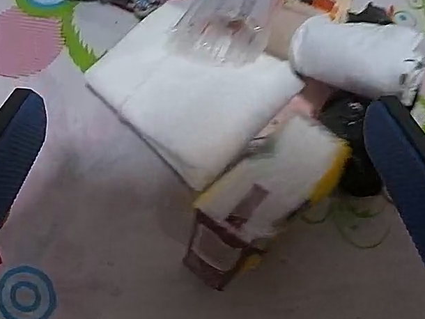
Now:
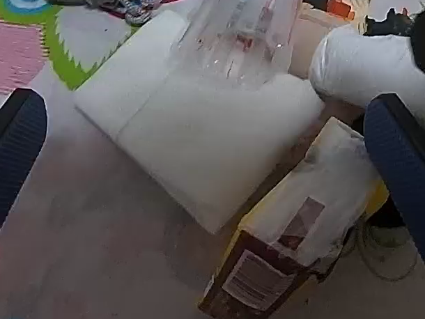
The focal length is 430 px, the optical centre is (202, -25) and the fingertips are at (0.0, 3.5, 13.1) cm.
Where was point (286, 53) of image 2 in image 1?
[264, 35]
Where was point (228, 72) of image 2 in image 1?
[217, 53]
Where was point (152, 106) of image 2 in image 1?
[152, 82]
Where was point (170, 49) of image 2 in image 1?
[167, 34]
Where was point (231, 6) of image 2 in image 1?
out of view
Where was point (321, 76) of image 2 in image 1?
[297, 57]
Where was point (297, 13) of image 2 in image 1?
[278, 4]
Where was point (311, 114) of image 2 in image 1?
[288, 90]
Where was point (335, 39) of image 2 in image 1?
[311, 26]
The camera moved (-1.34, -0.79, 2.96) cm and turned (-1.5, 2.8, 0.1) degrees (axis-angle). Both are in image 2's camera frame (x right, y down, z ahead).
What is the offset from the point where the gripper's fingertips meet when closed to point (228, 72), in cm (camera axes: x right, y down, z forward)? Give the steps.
Same point in image 1: (217, 53)
Lens distortion: small
With the camera's turn undone = (217, 53) rotated by (1.5, -2.8, -0.1) degrees = (196, 41)
Parallax in x = 196 - 228 = -32 px
Pixels from centre = 196 - 202 = -6 px
Depth = (focal length × move right - pixels from centre × move ahead) / parallax = (430 × (-1.34) - (-6) × 2.96) / (-32) = (-576.2 - (-17.76)) / (-32) = -558.44 / (-32) = 17.5 cm
Right of the camera = (x - centre x) × depth / focal length = (228 - 202) × 17.5 / 430 = 1.1 cm
Down from the camera = (y - centre y) × depth / focal length = (72 - (-25)) × 17.5 / 430 = 3.9 cm
Offset = (right, down, depth) - fingertips = (1.1, 3.9, 17.5) - (0.0, 3.5, 13.1) = (1.1, 0.4, 4.4) cm
Would the fingertips close on that exact spot? no
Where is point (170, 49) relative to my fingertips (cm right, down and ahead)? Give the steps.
Same point in image 1: (167, 34)
Lens distortion: small
With the camera's turn undone = (167, 34) rotated by (1.5, -2.8, -0.1) degrees = (146, 23)
Parallax in y = 23 - 49 = -26 px
Pixels from centre = 23 - (-25) = 48 px
Depth = (focal length × move down - pixels from centre × move ahead) / parallax = (430 × (-0.79) - 48 × 2.96) / (-26) = (-339.7 - 142.08) / (-26) = -481.78 / (-26) = 18.5 cm
Right of the camera = (x - centre x) × depth / focal length = (170 - 202) × 18.5 / 430 = -1.4 cm
Down from the camera = (y - centre y) × depth / focal length = (49 - (-25)) × 18.5 / 430 = 3.2 cm
Offset = (right, down, depth) - fingertips = (-1.4, 3.2, 18.5) - (0.0, 3.5, 13.1) = (-1.4, -0.3, 5.4) cm
Would the fingertips close on that exact spot? no
